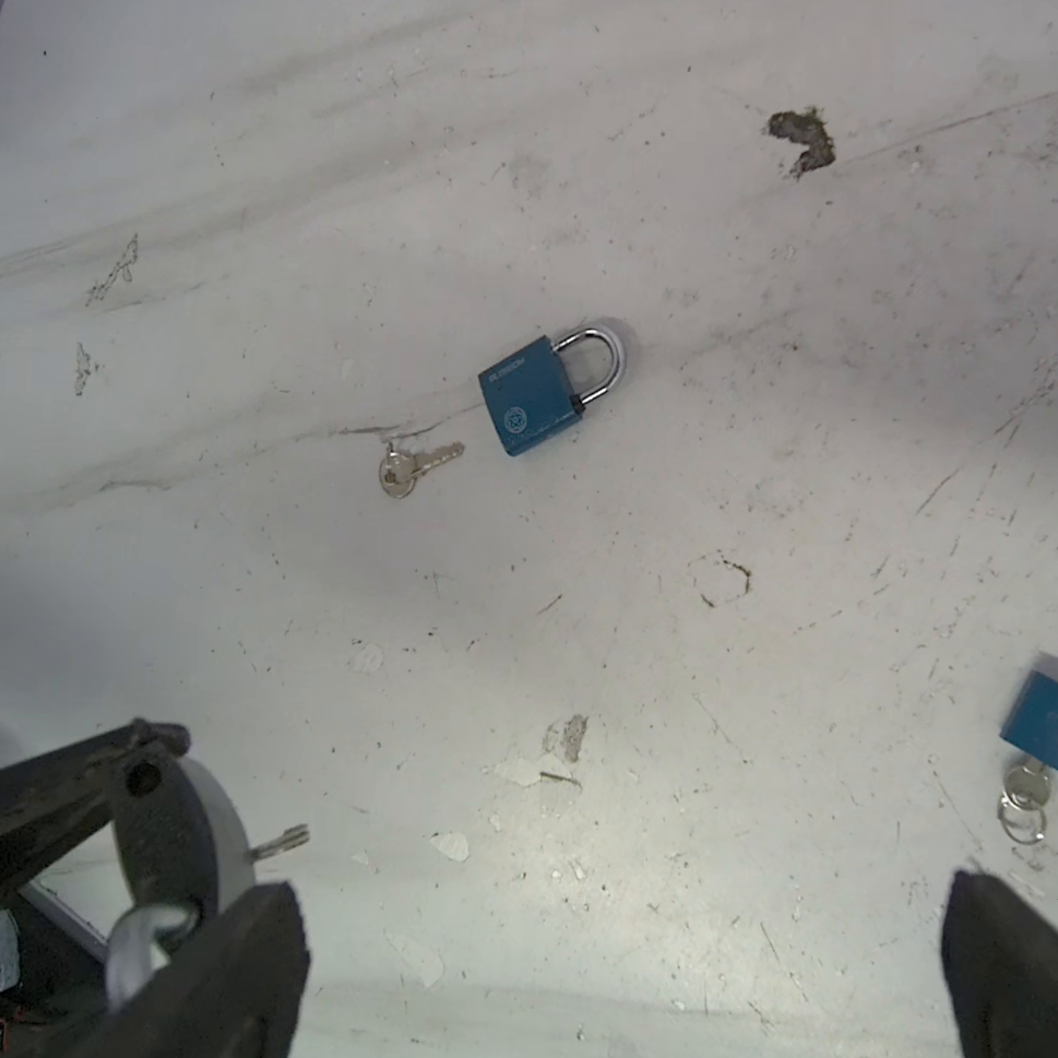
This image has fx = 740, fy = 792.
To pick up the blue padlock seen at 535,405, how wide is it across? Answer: about 37 mm
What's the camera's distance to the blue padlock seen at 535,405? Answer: about 306 mm
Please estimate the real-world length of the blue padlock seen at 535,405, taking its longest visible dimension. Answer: about 62 mm
